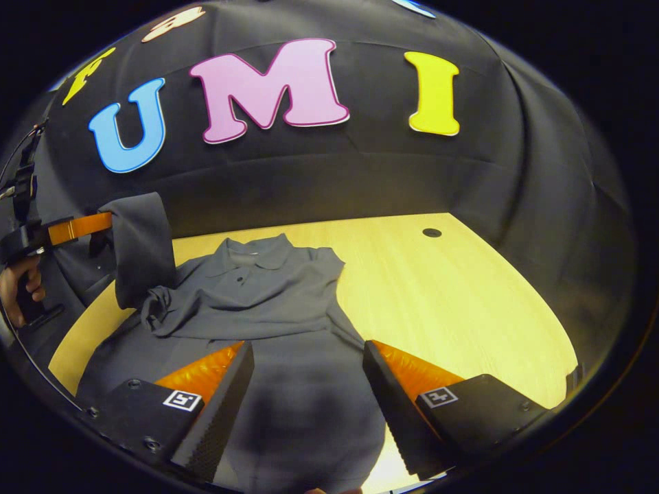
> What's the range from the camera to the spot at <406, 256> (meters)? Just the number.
0.463
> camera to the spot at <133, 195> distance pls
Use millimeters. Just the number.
499
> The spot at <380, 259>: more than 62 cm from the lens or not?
No
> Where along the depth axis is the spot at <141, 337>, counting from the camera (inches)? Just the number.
10.3
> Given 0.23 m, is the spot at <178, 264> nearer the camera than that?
No
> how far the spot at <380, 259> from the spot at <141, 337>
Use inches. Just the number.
20.6
